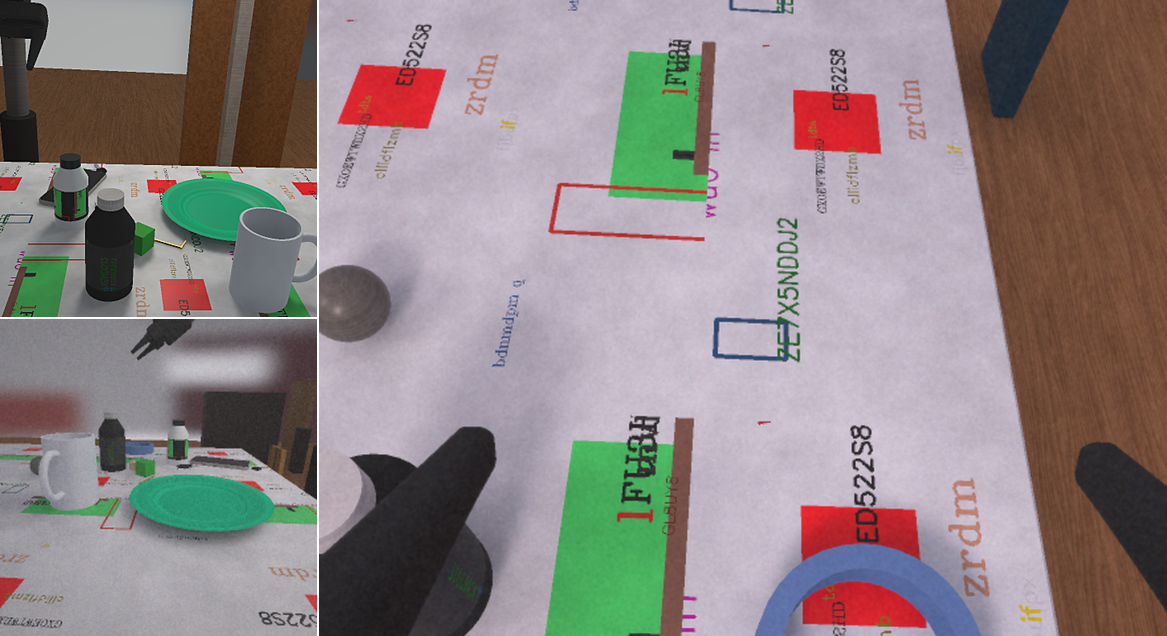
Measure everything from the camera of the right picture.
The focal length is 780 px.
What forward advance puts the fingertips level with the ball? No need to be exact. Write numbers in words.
twenty-six centimetres
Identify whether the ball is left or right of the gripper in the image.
left
